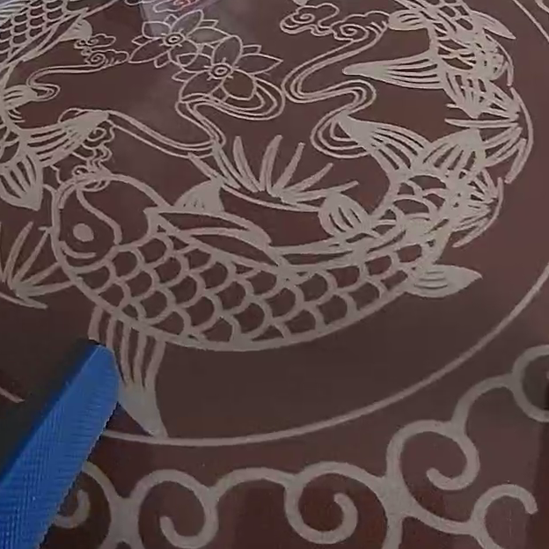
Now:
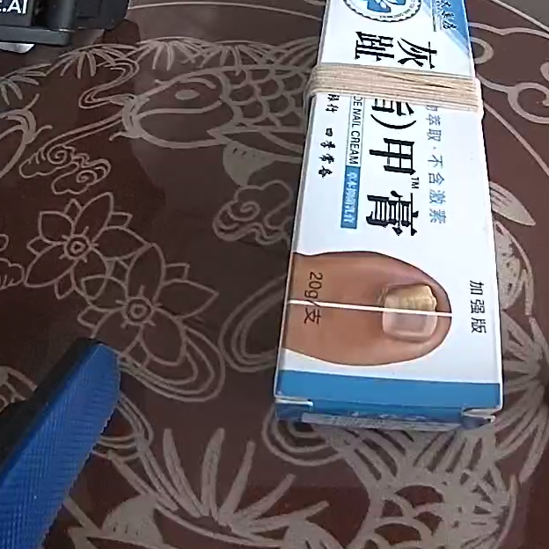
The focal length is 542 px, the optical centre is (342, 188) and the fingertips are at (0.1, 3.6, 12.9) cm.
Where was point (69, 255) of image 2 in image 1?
[167, 43]
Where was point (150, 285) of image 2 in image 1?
[231, 57]
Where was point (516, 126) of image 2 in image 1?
out of view
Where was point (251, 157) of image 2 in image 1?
out of view
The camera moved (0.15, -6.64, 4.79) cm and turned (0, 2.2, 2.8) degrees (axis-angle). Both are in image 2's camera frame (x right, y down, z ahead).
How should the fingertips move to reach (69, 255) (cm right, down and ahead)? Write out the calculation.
Match in image 1: (167, 43)
Lens distortion: too large to triangulate
Depth by eye: about 13.2 cm
Right of the camera: about -7.4 cm
Down from the camera: about 1.8 cm
Offset = (right, down, depth) - fingertips = (-7.4, 1.8, 13.2) - (0.1, 3.6, 12.9) = (-7.5, -1.8, 0.3) cm
Between the fingers? no
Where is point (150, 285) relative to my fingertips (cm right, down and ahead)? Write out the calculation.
Match in image 1: (231, 57)
Lens distortion: significant, but it mostly cancels in the depth
Corrected for the turn = (231, 57) rotated by (0, -2.2, -2.8) degrees = (203, 62)
Disparity in y = 62 - 285 = -223 px
Pixels from centre = 62 - 188 = -126 px
Depth = (focal length * move down - pixels from centre * move ahead) / disparity = (542 * (-6.64) - (-126) * 4.79) / (-223) = (-3598.88 - (-603.54)) / (-223) = -2995.34 / (-223) = 13.4 cm
Right of the camera: about -5.0 cm
Down from the camera: about 2.6 cm
Offset = (right, down, depth) - fingertips = (-5.0, 2.6, 13.4) - (0.1, 3.6, 12.9) = (-5.1, -1.0, 0.5) cm
Between the fingers? no
